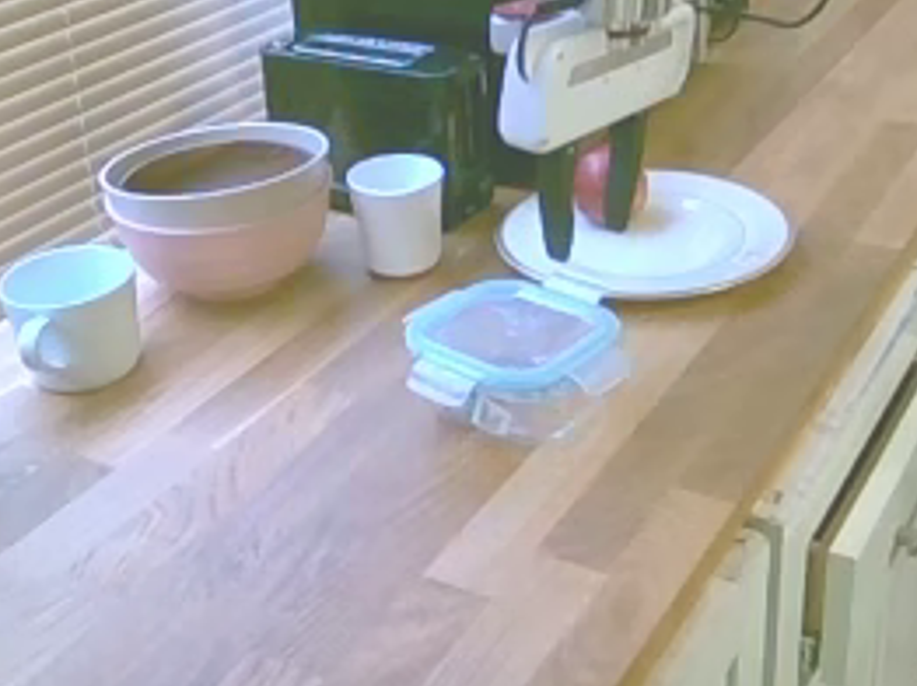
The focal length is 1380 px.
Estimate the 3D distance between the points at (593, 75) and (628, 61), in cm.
4.5
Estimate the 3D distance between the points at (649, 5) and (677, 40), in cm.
10.0
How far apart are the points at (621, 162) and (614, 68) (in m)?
0.092
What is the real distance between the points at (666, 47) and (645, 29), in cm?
6.3
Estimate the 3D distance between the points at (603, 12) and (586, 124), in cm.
7.7
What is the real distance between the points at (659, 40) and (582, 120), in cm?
10.4
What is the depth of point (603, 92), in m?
0.937
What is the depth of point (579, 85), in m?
0.910
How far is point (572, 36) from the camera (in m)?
0.887
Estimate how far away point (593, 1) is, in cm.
89.8
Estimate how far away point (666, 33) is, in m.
0.987
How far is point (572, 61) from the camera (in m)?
0.894
